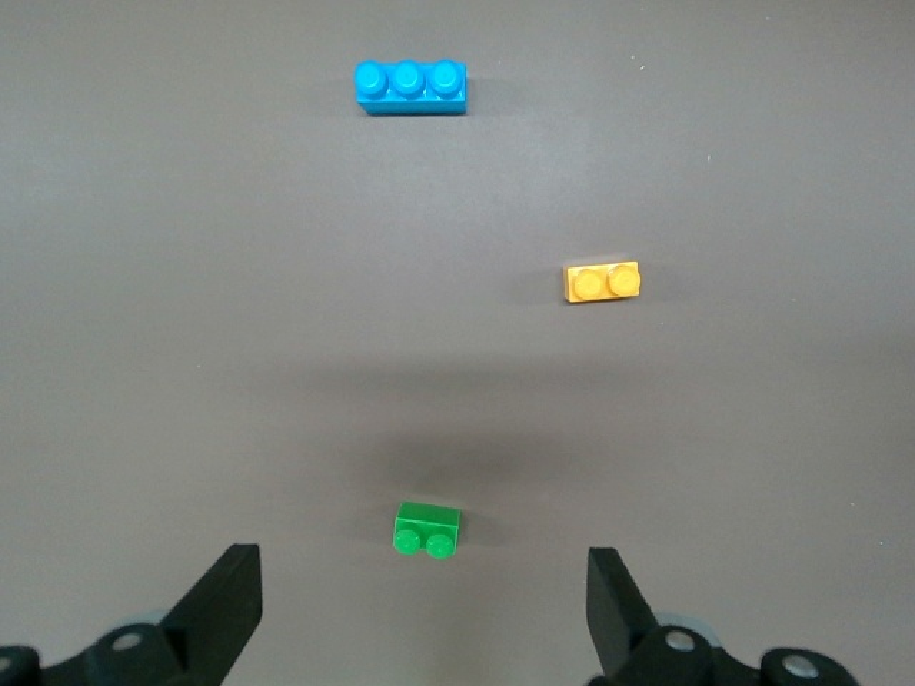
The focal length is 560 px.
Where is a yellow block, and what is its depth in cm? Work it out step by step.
Pixel: (592, 282)
Endpoints: (565, 285), (639, 278)
Size in pixels = sqrt((639 - 565)^2 + (285 - 278)^2) = 74 px
True size ≈ 6.3 cm
Depth = focal length * true size / size in pixels = 560 * 6.3 / 74 = 47.7 cm
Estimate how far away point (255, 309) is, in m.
0.546
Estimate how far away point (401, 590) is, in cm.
60.0
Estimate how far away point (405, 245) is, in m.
0.530
